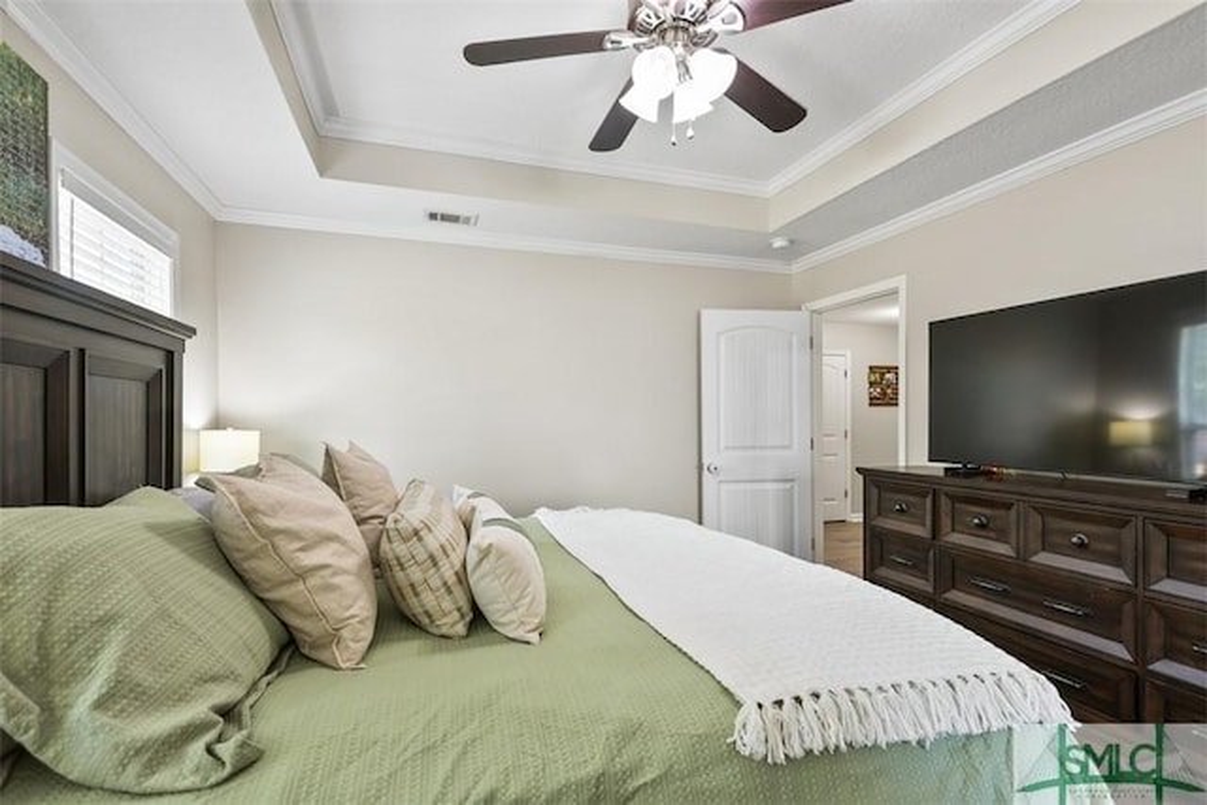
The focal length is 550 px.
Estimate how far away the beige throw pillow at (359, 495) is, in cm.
163.8
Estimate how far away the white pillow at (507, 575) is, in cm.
122.2
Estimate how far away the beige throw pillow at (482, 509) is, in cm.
189.1
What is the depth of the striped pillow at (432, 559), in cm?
121.9
